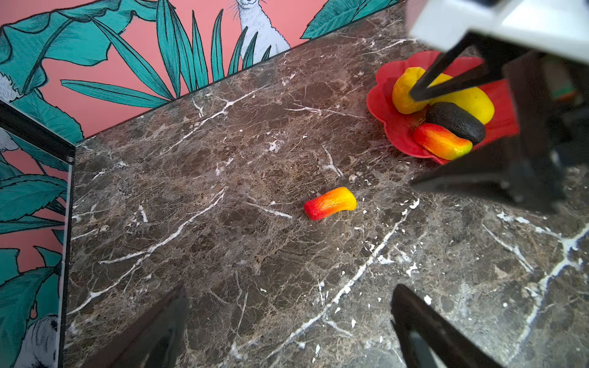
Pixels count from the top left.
please estimate depth for the red flower-shaped fruit bowl at column 382, row 99
Depth: 16.0 in.
Approach-axis distance from fingertips to the long yellow fruit at column 468, row 100, please.
11.3 in or so.
From the jaws, how far left or right is the red flower-shaped fruit bowl at column 382, row 99?
Best guess: 7.4 in to the right.
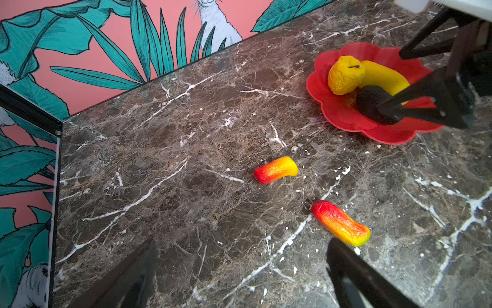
please estimate depth for the curved red-and-yellow fruit at column 275, row 170
Depth: 12.6 in.
Approach-axis distance from fingertips to the straight red-and-yellow fruit at column 340, row 222, please.
4.9 in or so.
From the jaws, how far left or right is the straight red-and-yellow fruit at column 340, row 222?
Best guess: 6.1 in to the right.
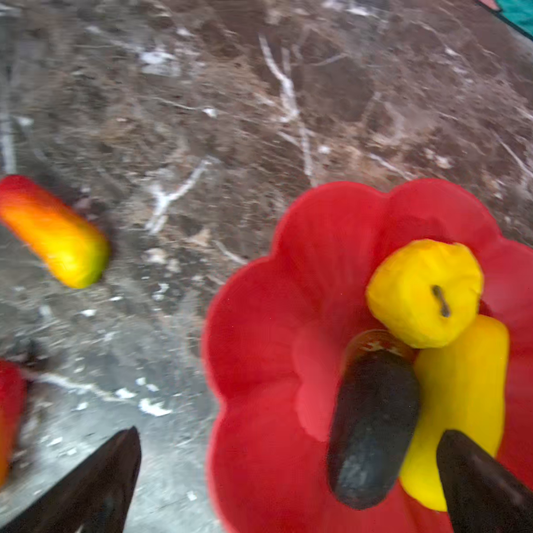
please estimate depth for the fruit bowl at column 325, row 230
Depth: 8.4 in.
Approach-axis distance from fingertips to the dark fruit at column 371, row 424, please.
2.3 in or so.
From the jaws, how far left or right is the fruit bowl?
Best guess: 1.2 in to the right.
